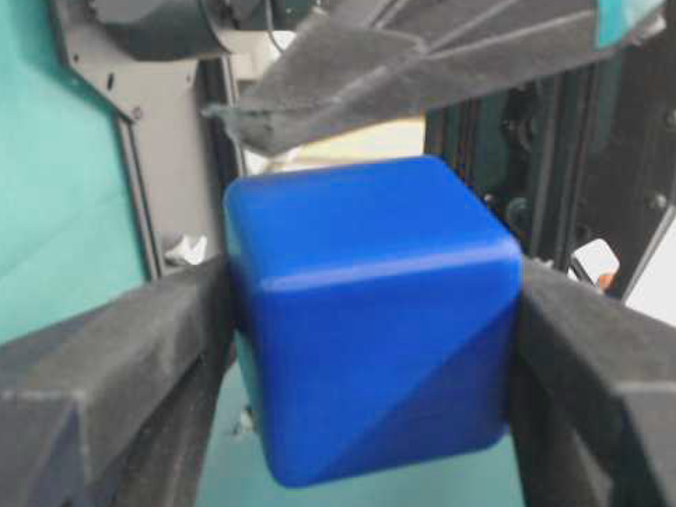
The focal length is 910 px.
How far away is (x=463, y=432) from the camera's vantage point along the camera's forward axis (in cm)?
14.4

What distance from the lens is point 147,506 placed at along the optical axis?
0.12 meters

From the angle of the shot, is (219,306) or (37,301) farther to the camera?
(37,301)

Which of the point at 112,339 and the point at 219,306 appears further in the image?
the point at 219,306

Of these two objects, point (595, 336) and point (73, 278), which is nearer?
point (595, 336)

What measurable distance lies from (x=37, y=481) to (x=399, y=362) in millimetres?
63

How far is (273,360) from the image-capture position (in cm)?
13.0

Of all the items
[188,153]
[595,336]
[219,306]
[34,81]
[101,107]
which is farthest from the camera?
[188,153]

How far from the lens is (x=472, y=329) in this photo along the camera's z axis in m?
0.13

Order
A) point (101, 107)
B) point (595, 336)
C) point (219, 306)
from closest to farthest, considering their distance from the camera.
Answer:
point (595, 336), point (219, 306), point (101, 107)

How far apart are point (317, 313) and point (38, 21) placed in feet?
1.50

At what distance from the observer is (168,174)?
0.67m

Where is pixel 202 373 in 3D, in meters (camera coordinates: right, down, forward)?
(-0.021, 0.018, 0.139)

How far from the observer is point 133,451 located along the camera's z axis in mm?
125

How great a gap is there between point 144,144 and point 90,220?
0.07 metres

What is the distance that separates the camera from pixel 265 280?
0.12m

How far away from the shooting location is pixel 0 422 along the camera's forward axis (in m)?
0.09

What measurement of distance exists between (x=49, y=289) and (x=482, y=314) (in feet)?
1.54

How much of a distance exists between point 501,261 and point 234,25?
467 millimetres

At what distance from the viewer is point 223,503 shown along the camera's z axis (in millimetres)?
651

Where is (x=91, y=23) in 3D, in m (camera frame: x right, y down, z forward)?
(-0.146, -0.137, 0.545)

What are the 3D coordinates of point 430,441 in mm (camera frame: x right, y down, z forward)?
(15, 30, 144)

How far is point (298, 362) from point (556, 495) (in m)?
0.04
